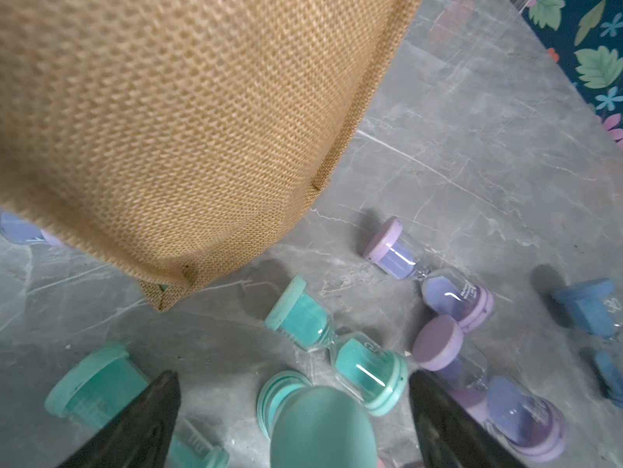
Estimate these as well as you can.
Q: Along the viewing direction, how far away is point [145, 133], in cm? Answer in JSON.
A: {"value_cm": 6.0}
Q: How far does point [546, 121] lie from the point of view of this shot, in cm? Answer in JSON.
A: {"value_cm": 39.6}
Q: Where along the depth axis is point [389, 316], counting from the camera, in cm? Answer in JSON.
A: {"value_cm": 23.6}
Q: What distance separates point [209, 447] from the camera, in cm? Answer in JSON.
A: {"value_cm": 16.7}
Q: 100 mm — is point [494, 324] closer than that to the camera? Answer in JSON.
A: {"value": false}
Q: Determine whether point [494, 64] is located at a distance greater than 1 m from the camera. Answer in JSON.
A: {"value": false}
